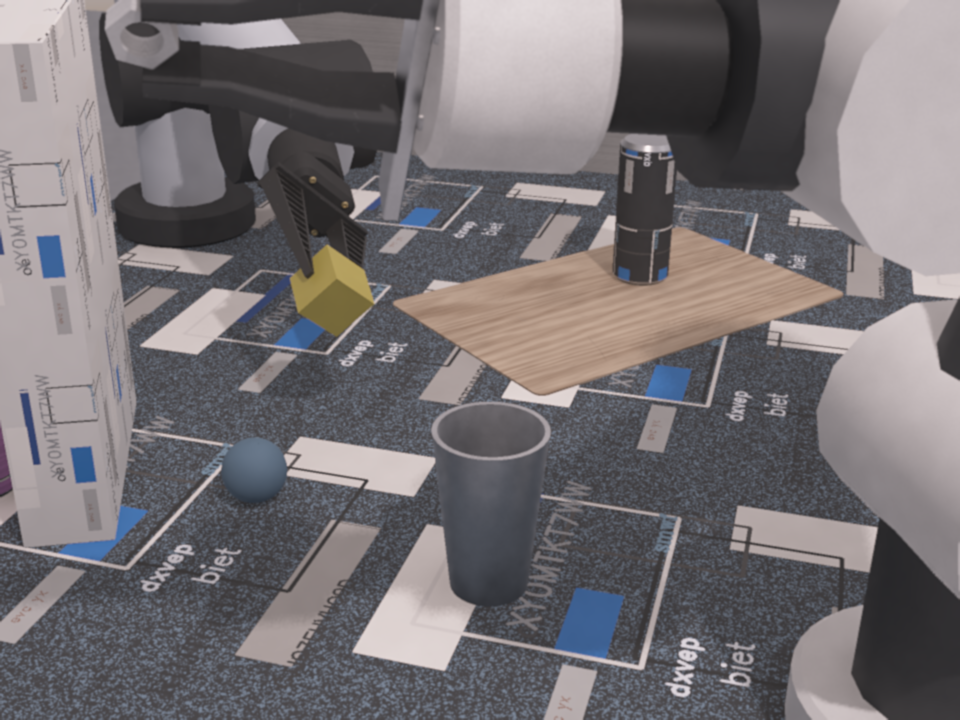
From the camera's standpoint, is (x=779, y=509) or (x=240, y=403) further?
(x=240, y=403)

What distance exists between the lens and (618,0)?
1.230ft

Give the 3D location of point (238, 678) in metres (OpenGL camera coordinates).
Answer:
(-0.129, -0.170, -0.648)

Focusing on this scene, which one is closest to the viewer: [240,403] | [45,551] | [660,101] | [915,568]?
[660,101]

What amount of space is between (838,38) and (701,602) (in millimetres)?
411

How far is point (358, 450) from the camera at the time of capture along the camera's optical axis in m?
0.86

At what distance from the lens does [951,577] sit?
19.41 inches

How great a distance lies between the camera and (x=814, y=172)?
39.6 centimetres

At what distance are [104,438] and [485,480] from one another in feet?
0.82

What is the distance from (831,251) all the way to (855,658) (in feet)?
2.31

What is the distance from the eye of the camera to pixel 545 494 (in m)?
0.81

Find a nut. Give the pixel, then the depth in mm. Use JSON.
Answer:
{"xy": [136, 46], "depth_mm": 378}

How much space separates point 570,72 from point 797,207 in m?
1.04

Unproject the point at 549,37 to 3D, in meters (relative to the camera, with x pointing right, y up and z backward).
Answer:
(0.021, 0.097, -0.366)

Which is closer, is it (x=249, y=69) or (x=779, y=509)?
(x=249, y=69)

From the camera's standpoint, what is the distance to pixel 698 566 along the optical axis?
742 millimetres

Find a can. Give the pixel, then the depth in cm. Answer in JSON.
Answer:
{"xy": [644, 210], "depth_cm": 110.2}

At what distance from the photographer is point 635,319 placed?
1.07 m

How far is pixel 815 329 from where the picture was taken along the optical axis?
1.06m
